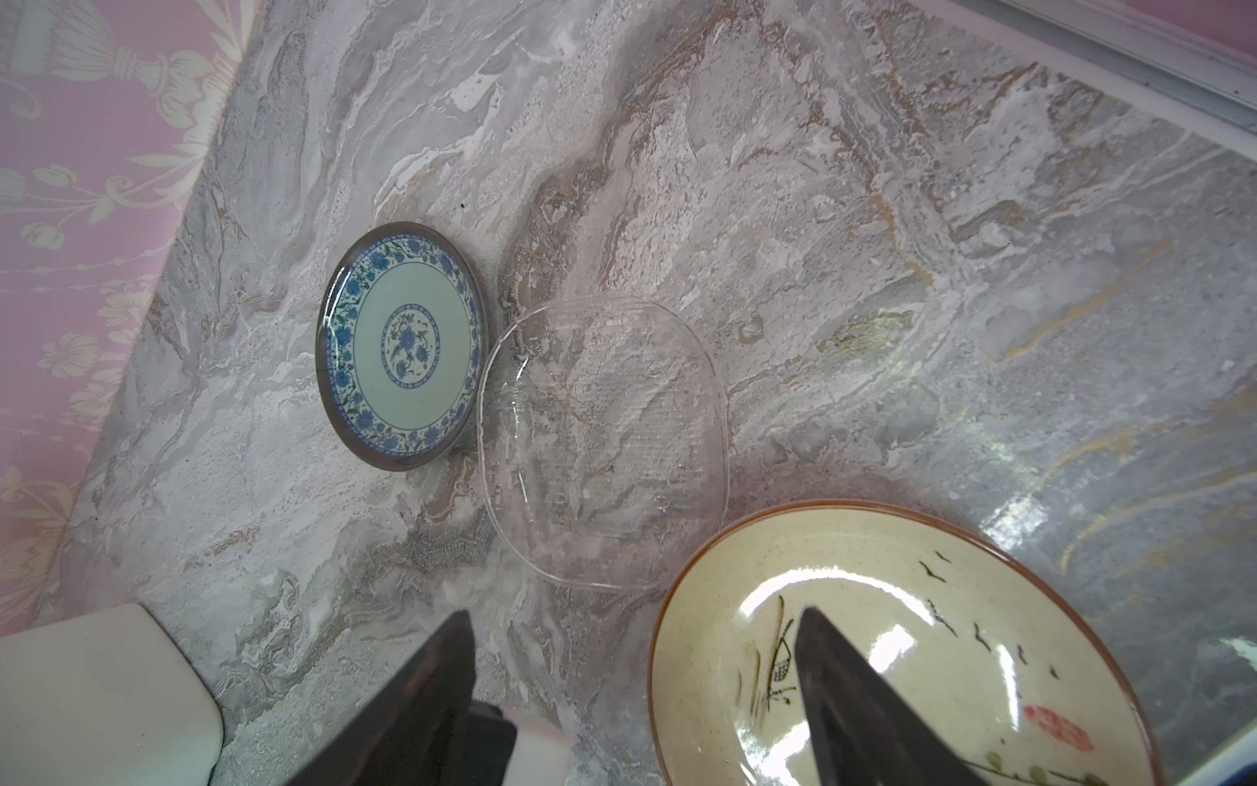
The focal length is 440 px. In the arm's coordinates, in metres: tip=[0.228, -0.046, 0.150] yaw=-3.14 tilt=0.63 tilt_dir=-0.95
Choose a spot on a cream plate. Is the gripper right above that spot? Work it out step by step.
Cream plate: pixel (979, 645)
Going straight down, the gripper lands at: (734, 499)
Offset right in the image ≈ 0.100 m
Offset up in the image ≈ -0.047 m
Image right, in the arm's axes = (cos(yaw), sin(yaw)) = (cos(-3.14), sin(-3.14)) = (-1.000, -0.002)
Image up, in the arm's axes = (-sin(yaw), cos(yaw)) = (0.002, -1.000)
Move = offset right × image right + offset up × image up = 0.100 × (-1.000, -0.002) + (-0.047) × (0.002, -1.000) = (-0.100, 0.047) m
Target = tip + move = (0.228, -0.046) + (-0.100, 0.047) = (0.128, 0.001) m
Length of the move = √((-0.100)² + 0.047²) = 0.110 m
Lined up (within 0.02 m)? 0.110 ≥ 0.02, so no
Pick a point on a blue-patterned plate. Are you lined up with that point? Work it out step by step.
Blue-patterned plate: pixel (399, 345)
Going straight down, the gripper lands at: (734, 499)
Offset right in the image ≈ -0.227 m
Offset up in the image ≈ 0.083 m
Image right, in the arm's axes = (cos(yaw), sin(yaw)) = (cos(-3.14), sin(-3.14)) = (-1.000, -0.002)
Image up, in the arm's axes = (-sin(yaw), cos(yaw)) = (0.002, -1.000)
Move = offset right × image right + offset up × image up = -0.227 × (-1.000, -0.002) + 0.083 × (0.002, -1.000) = (0.227, -0.083) m
Target = tip + move = (0.228, -0.046) + (0.227, -0.083) = (0.455, -0.129) m
Length of the move = √(0.227² + (-0.083)²) = 0.242 m
Lined up (within 0.02 m)? 0.242 ≥ 0.02, so no
